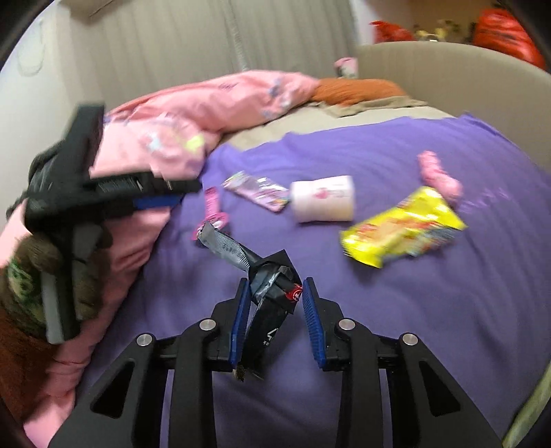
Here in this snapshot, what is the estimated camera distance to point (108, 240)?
0.16 meters

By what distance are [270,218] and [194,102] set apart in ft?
1.41

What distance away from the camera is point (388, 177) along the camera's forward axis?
27.4 cm

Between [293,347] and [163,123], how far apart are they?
1.500 ft

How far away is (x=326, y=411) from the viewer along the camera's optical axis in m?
0.10

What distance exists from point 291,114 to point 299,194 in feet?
1.98

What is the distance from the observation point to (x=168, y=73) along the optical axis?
130.8cm

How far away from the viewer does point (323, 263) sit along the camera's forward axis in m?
0.20

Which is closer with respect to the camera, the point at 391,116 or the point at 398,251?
the point at 398,251

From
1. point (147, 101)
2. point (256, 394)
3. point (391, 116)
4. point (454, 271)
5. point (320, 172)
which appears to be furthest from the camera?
point (391, 116)

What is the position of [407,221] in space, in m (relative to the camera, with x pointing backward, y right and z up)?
(-0.182, 0.130, 0.010)

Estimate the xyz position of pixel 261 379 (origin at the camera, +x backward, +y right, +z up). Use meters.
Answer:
(-0.122, -0.010, -0.103)

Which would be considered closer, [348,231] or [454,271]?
[454,271]

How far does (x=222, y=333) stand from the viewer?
0.07 metres

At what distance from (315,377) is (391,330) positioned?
6.5cm

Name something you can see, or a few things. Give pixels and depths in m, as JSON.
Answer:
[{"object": "crumpled black wrapper", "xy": [272, 300], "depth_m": 0.113}, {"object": "purple blanket", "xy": [413, 327], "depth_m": 0.124}]

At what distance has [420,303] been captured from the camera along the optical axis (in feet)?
0.45

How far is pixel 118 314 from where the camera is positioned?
18.8 cm
